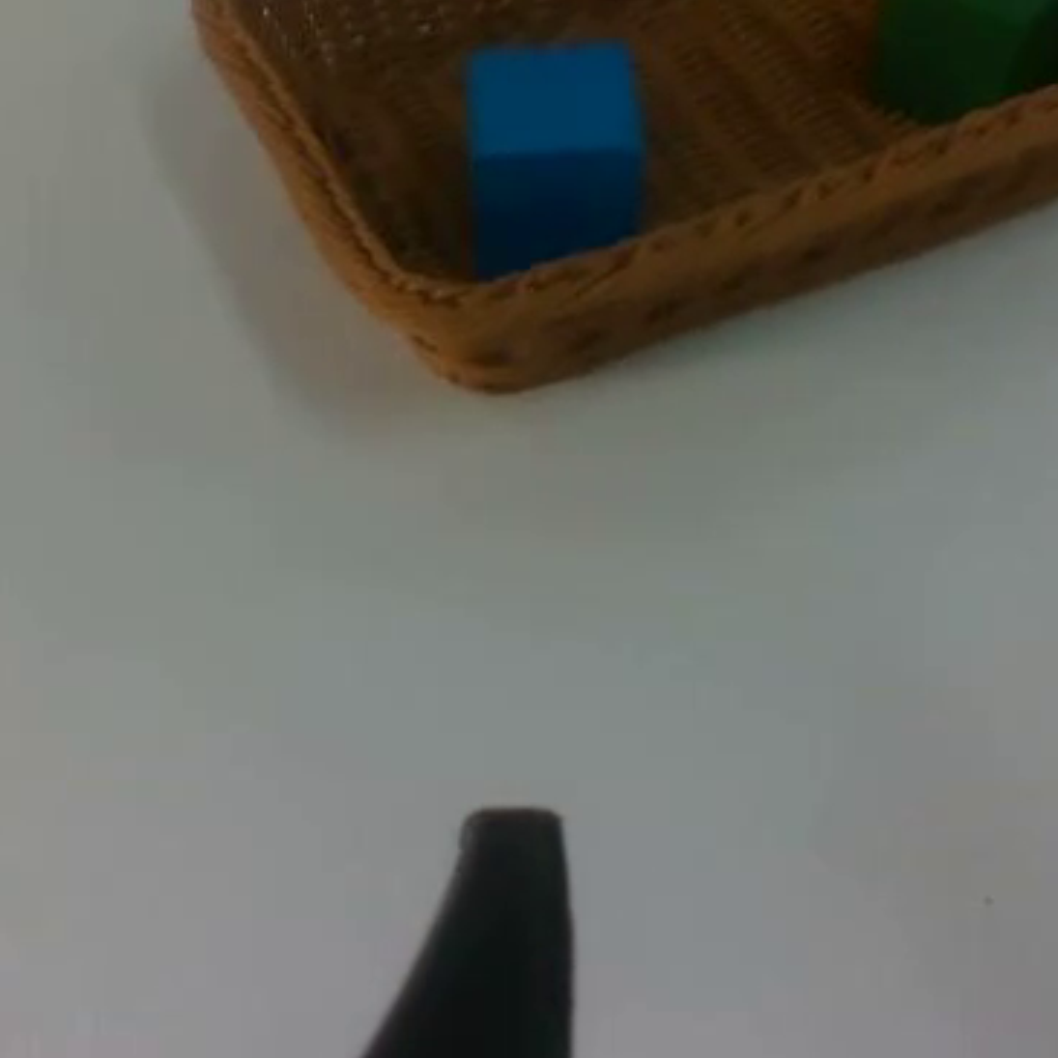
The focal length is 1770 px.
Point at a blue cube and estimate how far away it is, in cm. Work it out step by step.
Location: (557, 117)
Edge pixels: (472, 163), (643, 154)
Size in pixels = √((643 − 472)² + (163 − 154)²) = 171 px
True size ≈ 4.8 cm
Distance = focal length × true size / size in pixels = 1770 × 4.8 / 171 = 49.7 cm
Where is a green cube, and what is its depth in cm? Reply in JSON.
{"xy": [989, 1], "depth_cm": 53.1}
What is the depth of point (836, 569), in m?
0.480
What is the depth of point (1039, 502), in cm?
49.1
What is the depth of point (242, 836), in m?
0.435
